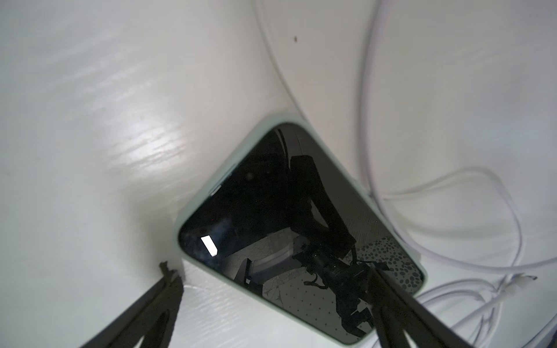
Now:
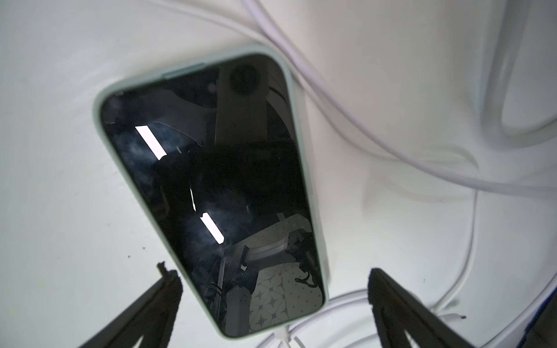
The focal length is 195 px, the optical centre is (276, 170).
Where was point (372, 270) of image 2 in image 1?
on the gripper
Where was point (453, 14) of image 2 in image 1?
out of view
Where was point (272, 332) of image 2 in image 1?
hidden
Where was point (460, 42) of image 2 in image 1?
out of view
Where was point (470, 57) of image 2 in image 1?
out of view
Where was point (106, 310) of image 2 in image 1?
[262, 314]
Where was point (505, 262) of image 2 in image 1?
out of view
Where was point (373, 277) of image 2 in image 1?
on the gripper
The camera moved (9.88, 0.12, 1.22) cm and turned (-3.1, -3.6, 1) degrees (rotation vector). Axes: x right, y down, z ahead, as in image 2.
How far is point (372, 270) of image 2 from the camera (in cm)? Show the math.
Match in image 1: it moves with the camera, so can't triangulate
Depth ~ 9.3 cm
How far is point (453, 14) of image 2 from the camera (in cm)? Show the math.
Match in image 1: out of view, so can't triangulate
Depth ~ 8.5 cm
